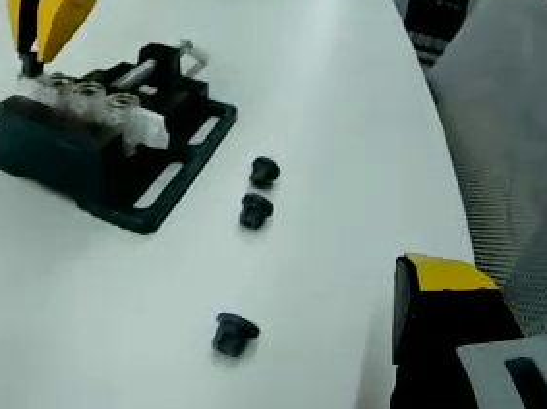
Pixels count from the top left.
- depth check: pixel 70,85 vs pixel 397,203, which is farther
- pixel 397,203
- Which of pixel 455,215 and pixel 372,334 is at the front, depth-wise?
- pixel 372,334
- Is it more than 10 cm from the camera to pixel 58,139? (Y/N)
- Y
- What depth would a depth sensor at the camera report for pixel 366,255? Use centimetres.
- 22.6 cm
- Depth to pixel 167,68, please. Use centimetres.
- 29.1 cm
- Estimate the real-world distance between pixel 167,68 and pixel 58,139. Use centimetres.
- 13.3 cm
